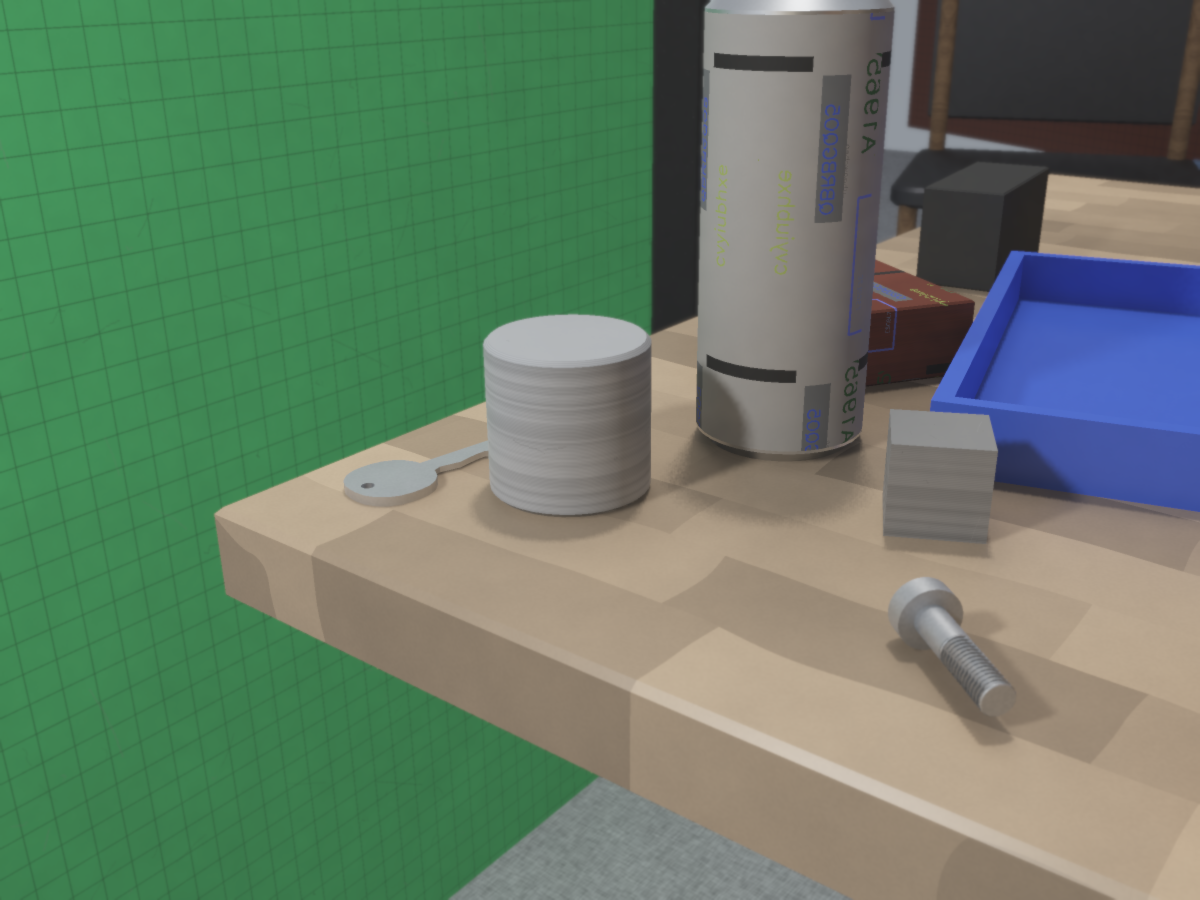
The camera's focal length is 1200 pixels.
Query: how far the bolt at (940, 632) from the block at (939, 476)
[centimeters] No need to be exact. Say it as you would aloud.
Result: Seven centimetres
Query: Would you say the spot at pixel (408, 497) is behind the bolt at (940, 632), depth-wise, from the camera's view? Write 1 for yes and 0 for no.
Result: 1
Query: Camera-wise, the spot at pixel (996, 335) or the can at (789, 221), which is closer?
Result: The can at (789, 221)
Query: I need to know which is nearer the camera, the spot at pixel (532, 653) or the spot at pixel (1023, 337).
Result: The spot at pixel (532, 653)
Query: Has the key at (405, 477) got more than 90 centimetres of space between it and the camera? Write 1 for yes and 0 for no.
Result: 0
